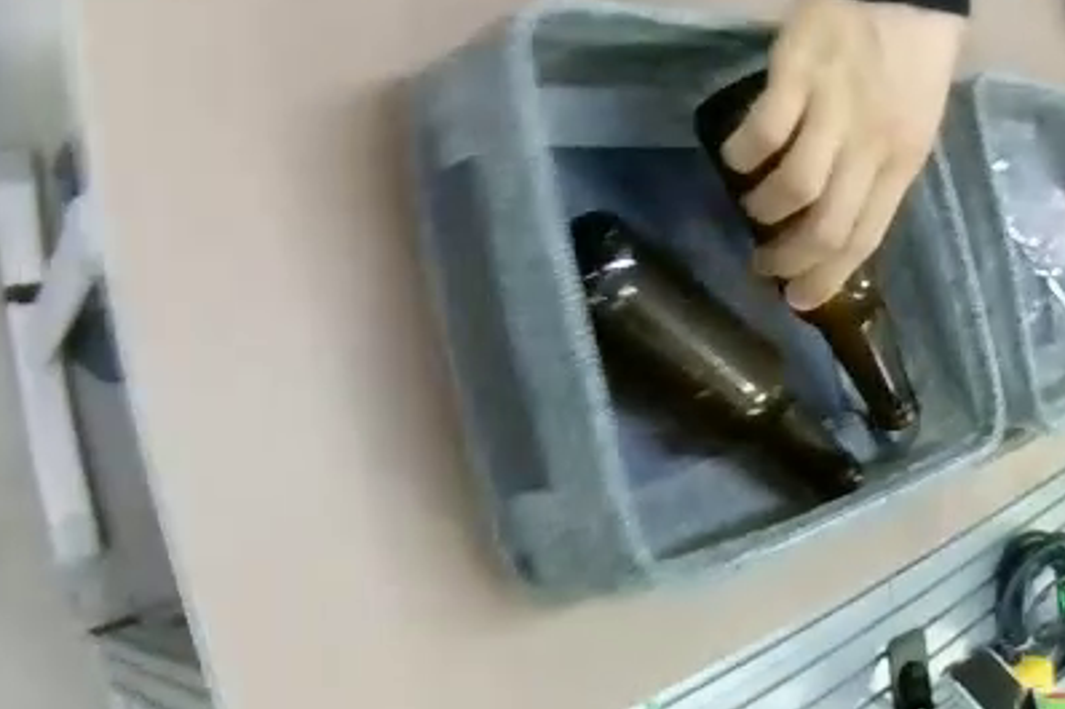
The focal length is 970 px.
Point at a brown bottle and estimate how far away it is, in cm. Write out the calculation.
Location: (667, 333)
Endpoints: (675, 404), (743, 322)
Size in pixels = √((743 - 675)² + (404 - 322)²) = 107 px
True size ≈ 4.7 cm
Depth = focal length × true size / size in pixels = 970 × 4.7 / 107 = 42.6 cm
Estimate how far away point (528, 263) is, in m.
0.327
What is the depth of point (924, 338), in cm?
52.6
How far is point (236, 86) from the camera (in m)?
0.338
